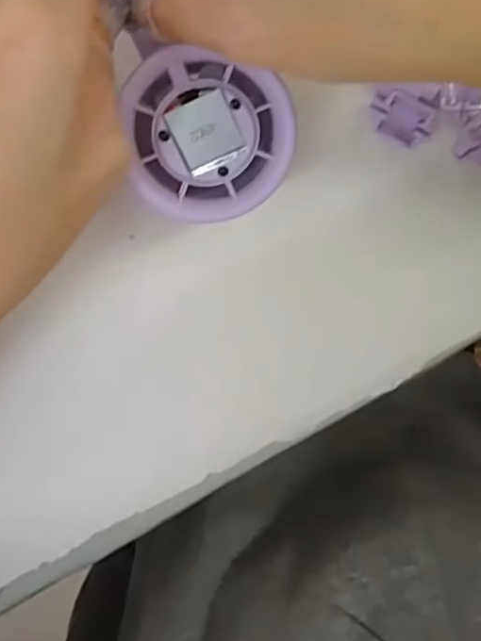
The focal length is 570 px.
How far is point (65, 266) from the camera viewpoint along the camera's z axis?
0.229 meters

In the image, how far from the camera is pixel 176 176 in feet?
0.588

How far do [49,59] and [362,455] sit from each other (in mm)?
260

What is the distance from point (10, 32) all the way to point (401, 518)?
228 mm

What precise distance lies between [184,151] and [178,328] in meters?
0.087

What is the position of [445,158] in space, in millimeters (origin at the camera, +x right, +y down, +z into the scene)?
(89, -72, 233)

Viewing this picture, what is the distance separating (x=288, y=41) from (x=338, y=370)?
0.143m

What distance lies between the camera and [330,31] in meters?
0.128

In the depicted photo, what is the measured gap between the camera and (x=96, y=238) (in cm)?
23.0

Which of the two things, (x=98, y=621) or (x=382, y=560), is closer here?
(x=382, y=560)

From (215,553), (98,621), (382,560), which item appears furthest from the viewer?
(98,621)

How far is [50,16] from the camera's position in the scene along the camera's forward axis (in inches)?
4.34

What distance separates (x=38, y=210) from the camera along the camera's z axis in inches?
5.17

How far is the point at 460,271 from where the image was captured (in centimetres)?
24.1

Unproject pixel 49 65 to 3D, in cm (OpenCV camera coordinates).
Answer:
(-4.1, -5.6, 11.3)

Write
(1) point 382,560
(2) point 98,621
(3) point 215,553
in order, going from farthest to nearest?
(2) point 98,621, (3) point 215,553, (1) point 382,560

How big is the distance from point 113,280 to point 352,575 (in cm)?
14.1

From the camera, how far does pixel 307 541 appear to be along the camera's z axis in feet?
0.876

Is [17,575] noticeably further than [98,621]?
No

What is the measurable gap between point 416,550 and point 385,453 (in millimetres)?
76

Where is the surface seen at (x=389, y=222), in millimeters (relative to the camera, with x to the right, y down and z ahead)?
(63, -44, 234)

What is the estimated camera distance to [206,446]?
0.808 ft
